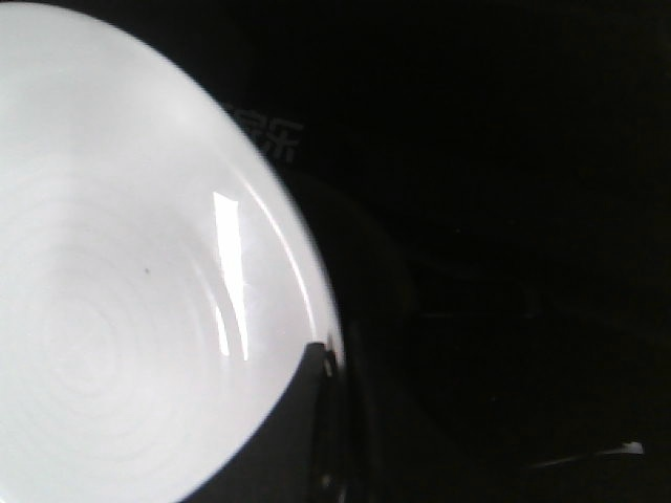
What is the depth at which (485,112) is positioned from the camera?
180 mm

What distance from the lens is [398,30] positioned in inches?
7.55

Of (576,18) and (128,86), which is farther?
(576,18)

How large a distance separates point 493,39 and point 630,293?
9.6 cm

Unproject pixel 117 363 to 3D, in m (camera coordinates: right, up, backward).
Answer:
(-0.060, -0.035, -0.145)

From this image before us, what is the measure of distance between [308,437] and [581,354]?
125 mm

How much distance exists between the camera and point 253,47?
0.207 m

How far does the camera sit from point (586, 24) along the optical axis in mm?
174

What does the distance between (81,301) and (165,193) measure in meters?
0.041

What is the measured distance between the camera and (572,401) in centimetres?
16.4

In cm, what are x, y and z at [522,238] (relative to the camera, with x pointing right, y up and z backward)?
(6.3, 0.0, -17.2)

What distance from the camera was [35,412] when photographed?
0.151 metres

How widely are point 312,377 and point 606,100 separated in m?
0.143

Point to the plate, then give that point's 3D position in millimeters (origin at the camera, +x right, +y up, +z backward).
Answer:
[127,294], at (-57, -15, -144)

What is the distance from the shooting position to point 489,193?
177 mm

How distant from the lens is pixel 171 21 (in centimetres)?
21.9

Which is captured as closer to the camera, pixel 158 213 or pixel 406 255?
pixel 158 213

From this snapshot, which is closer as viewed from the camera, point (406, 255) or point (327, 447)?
point (327, 447)
